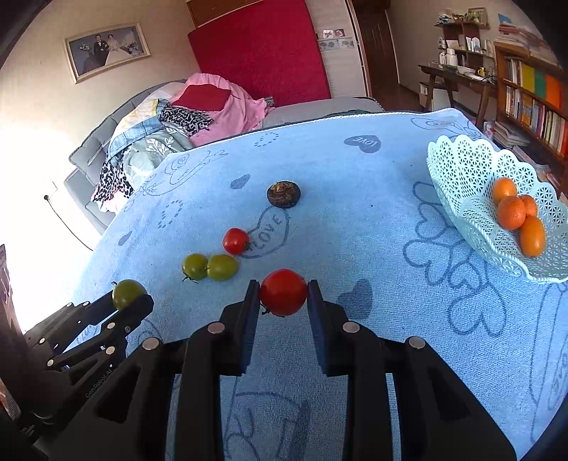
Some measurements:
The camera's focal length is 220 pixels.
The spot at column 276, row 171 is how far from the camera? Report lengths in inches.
About 13.0 inches.
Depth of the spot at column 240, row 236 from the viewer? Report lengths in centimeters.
About 22.8 centimeters.
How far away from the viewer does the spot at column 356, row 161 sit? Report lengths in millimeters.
About 297 millimeters.
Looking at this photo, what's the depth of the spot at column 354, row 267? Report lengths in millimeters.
About 189 millimeters.
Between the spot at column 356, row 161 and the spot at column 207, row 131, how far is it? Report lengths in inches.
About 45.2 inches.
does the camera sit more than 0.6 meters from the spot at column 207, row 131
Yes.
